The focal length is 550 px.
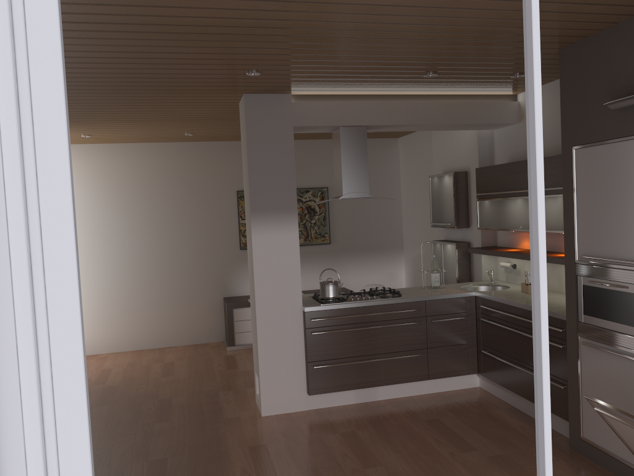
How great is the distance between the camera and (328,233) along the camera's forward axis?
25.4ft

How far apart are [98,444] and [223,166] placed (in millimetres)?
4082

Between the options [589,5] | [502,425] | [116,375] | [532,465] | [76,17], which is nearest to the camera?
[76,17]

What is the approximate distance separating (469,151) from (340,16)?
328 centimetres

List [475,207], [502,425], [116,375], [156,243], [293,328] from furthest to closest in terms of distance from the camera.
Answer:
[156,243] → [116,375] → [475,207] → [293,328] → [502,425]

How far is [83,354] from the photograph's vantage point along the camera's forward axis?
3.54 ft

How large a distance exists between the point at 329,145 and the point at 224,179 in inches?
60.9

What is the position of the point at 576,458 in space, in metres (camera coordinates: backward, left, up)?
(-3.62, -1.71, -1.45)

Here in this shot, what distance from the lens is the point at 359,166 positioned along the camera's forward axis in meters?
4.84

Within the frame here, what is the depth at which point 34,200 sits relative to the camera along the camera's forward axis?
1.04 meters

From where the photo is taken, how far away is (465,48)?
3.50m

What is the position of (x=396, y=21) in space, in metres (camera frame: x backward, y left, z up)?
(-2.93, -0.42, 1.15)

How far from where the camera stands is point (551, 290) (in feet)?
15.8

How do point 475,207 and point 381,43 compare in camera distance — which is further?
point 475,207

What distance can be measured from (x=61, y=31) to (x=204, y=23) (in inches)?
74.2

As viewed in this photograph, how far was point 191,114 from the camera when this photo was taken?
5.30 metres

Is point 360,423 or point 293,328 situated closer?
point 360,423

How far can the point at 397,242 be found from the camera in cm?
801

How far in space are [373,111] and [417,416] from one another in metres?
2.59

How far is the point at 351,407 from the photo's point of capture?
4754 millimetres

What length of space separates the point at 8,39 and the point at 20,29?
35 millimetres

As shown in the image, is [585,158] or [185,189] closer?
[585,158]

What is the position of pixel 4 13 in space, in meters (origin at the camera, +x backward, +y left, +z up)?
(-1.00, 0.57, 0.41)
